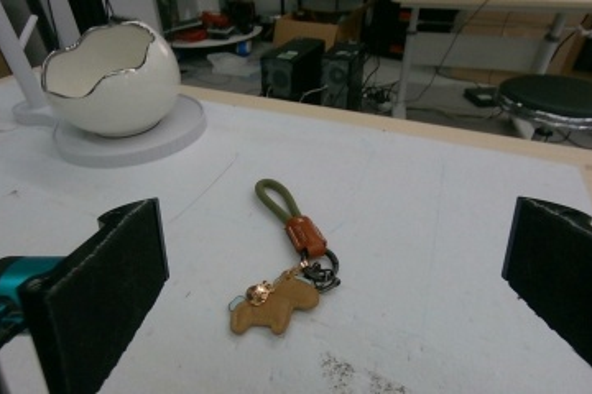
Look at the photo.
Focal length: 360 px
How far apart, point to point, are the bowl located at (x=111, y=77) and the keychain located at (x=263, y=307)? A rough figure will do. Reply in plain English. Best guess: 25 centimetres.
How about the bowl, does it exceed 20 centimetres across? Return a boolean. false
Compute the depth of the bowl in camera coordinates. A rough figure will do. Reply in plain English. Looks like 32 centimetres.
